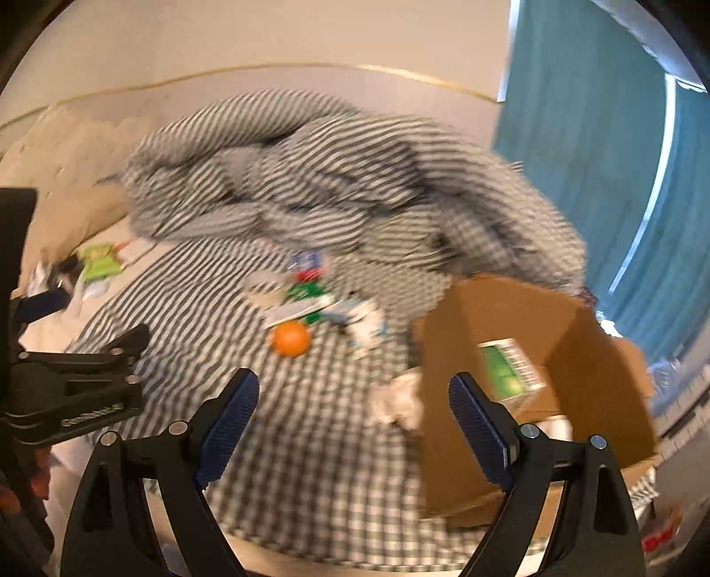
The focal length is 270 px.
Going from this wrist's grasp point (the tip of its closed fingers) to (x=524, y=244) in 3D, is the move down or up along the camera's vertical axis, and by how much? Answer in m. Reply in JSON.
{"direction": "up", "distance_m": 0.128}

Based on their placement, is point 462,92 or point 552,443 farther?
point 462,92

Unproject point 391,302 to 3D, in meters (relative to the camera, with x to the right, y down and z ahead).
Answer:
(0.068, 0.009, 0.507)

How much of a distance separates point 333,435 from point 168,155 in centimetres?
64.5

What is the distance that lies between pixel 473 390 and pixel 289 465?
239 millimetres

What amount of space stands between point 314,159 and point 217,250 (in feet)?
0.99

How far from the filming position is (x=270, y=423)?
0.28 meters

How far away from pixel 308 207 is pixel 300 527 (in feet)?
2.04

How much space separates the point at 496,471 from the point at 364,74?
1.49 meters

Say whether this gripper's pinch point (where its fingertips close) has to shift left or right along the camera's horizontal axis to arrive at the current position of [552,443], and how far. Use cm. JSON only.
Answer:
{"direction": "right", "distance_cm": 5.9}

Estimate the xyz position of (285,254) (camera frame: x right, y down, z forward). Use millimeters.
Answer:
(-156, -99, 601)

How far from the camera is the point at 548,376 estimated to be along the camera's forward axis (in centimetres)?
38.0

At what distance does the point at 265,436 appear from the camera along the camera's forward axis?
0.882ft

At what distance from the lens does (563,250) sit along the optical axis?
0.39 m

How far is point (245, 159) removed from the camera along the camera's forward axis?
0.56 metres

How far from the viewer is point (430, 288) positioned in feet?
1.84

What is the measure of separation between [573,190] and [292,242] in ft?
5.67

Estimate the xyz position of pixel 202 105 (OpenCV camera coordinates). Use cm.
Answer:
(-88.0, -110.7, 110.1)

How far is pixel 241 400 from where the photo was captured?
0.303 feet

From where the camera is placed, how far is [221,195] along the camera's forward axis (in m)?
0.60

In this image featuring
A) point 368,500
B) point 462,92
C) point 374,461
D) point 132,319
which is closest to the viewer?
point 368,500

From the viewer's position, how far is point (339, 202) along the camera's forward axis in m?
0.58

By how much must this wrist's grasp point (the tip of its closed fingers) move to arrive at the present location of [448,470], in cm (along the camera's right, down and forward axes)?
(8.2, 11.8, 7.1)

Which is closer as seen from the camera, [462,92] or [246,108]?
[246,108]

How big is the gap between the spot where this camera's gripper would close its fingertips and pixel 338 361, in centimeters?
26.1

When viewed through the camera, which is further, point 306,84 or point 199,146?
point 306,84

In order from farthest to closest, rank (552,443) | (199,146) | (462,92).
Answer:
(462,92) > (199,146) > (552,443)
